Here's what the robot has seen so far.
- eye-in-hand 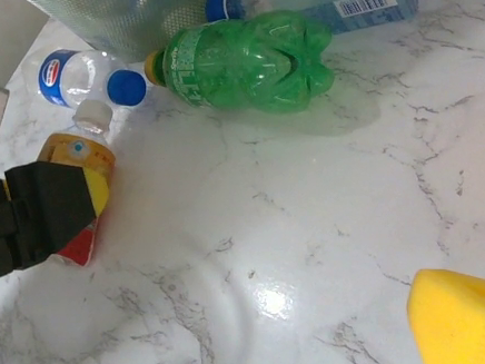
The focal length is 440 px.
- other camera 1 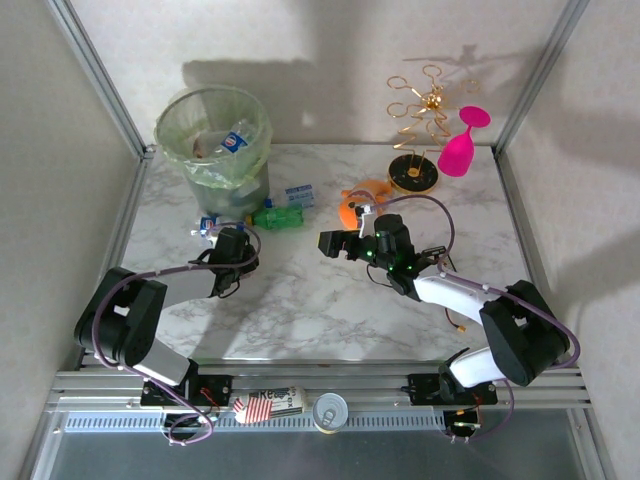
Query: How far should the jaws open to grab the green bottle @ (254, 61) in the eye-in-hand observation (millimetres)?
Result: 53 millimetres
